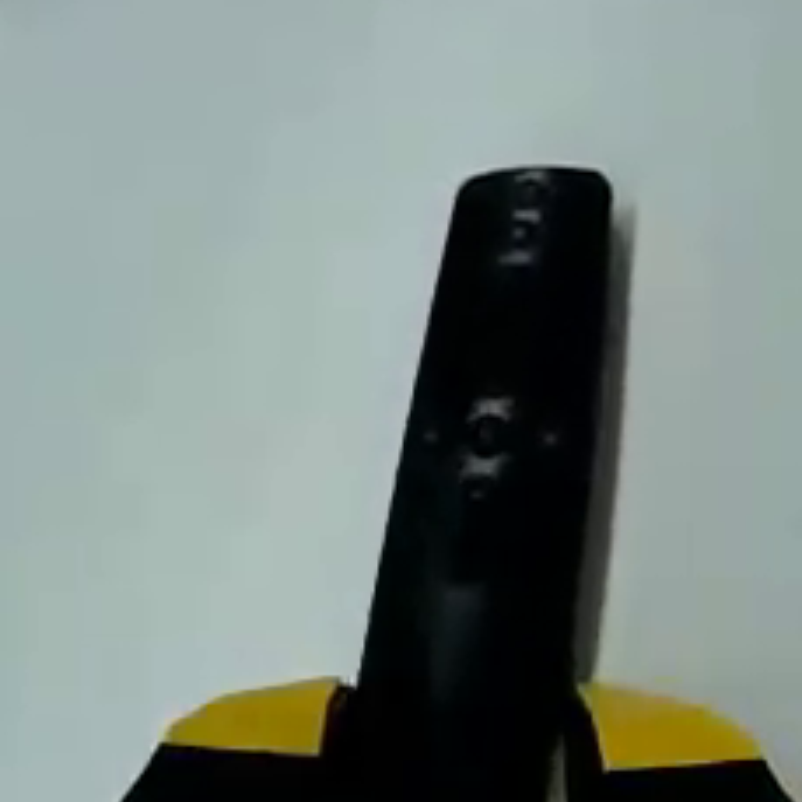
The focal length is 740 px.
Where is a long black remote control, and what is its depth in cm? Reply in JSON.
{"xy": [450, 719], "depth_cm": 10.4}
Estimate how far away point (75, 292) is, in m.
0.20
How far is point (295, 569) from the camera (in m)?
0.15
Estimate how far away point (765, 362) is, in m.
0.15
